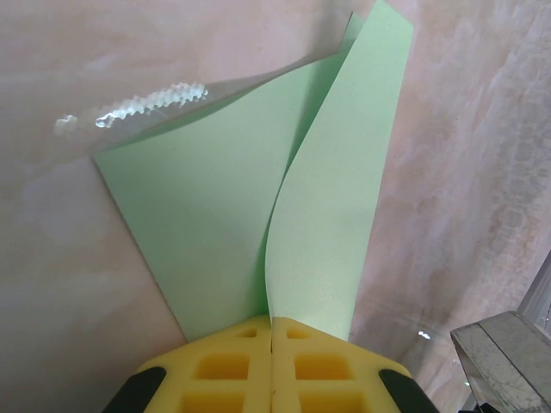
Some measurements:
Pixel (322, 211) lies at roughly 10 cm from the camera.
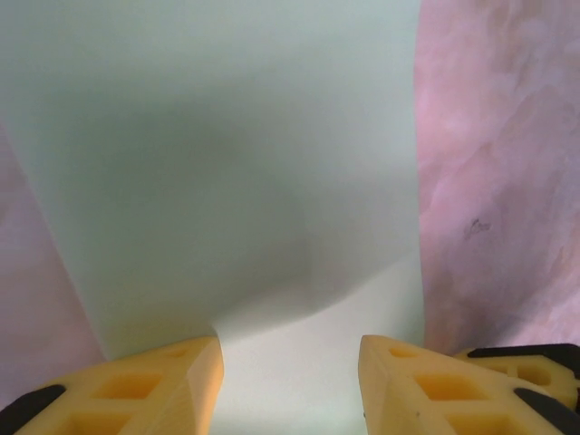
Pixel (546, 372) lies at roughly 11 cm from the camera.
